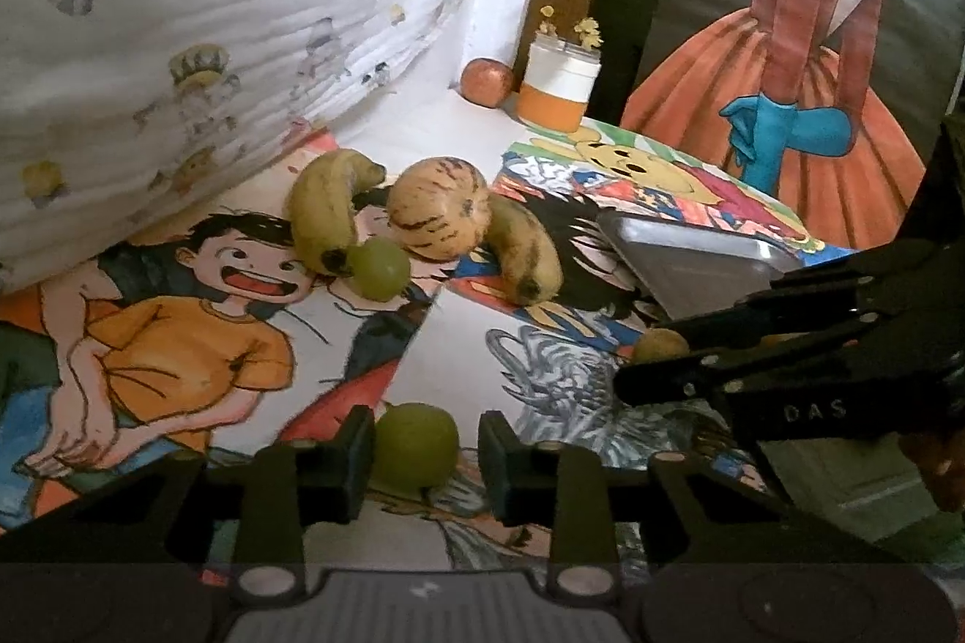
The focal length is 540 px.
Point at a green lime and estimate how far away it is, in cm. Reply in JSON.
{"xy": [419, 443], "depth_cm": 14.4}
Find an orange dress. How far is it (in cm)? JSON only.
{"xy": [854, 198], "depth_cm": 73.5}
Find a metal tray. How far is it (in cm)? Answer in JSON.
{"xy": [695, 271], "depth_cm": 34.7}
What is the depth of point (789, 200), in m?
0.786
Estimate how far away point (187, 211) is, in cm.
25.2
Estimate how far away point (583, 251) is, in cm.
33.2
